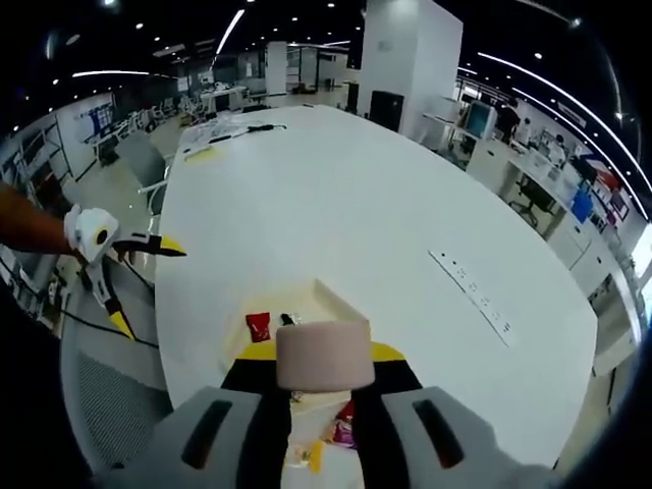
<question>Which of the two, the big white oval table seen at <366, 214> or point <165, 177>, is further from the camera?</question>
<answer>Point <165, 177>.</answer>
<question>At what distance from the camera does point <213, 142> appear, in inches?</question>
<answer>34.8 inches.</answer>
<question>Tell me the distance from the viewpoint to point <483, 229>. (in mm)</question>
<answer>523 millimeters.</answer>
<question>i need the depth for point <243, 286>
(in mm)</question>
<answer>367 millimeters.</answer>
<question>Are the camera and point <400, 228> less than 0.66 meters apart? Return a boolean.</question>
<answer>True</answer>
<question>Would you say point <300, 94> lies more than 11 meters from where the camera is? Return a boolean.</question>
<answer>False</answer>
